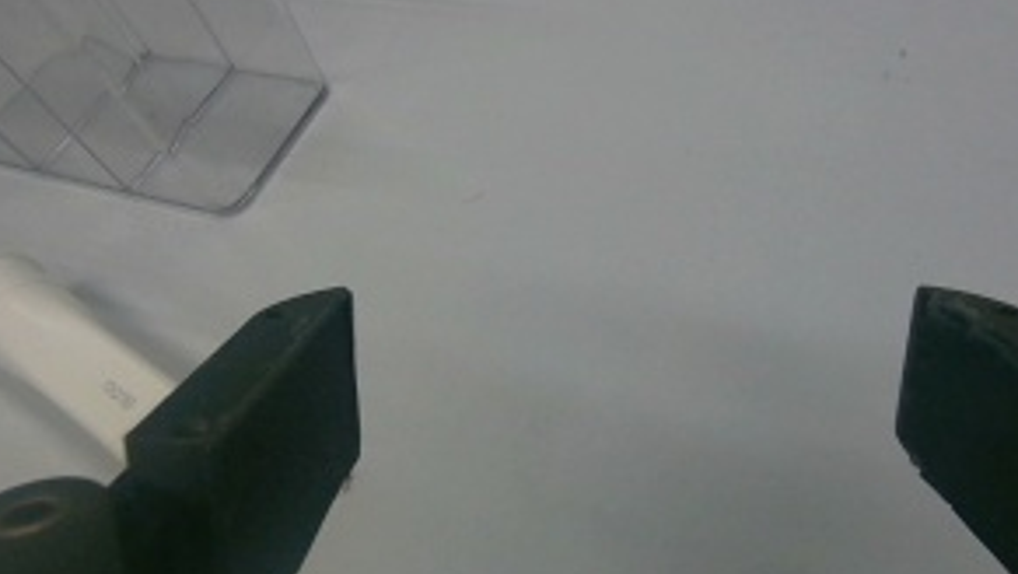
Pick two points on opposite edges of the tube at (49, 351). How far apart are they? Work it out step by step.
Physical span ≈ 2.3 cm
Endpoints: (26, 381), (87, 304)
Apparent span = √((87 - 26)² + (381 - 304)²) = 98 px
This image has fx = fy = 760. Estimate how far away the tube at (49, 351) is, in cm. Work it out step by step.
Distance from the camera = focal length · physical span / apparent span = 760 · 2.3 / 98 = 17.8 cm
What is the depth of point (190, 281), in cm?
21.4
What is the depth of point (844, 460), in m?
0.156
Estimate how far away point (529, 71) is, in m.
0.239
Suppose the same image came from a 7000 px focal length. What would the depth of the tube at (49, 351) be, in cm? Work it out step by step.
Distance from the camera = focal length · physical span / apparent span = 7000 · 2.3 / 98 = 164.3 cm
